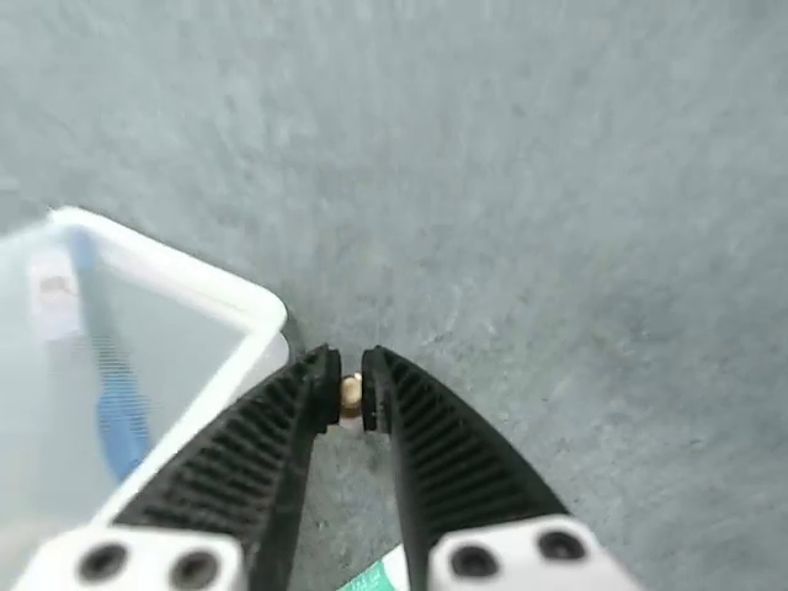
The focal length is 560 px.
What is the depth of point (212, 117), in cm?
27.1
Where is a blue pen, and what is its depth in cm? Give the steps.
Pixel: (121, 409)
Endpoints: (94, 243), (131, 470)
Apparent size = √((131 − 94)² + (470 − 243)²) = 230 px
Physical size ≈ 11.1 cm
Depth = focal length × physical size / apparent size = 560 × 11.1 / 230 = 27.0 cm
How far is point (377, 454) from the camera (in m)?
0.26
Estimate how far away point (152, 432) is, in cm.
26.9
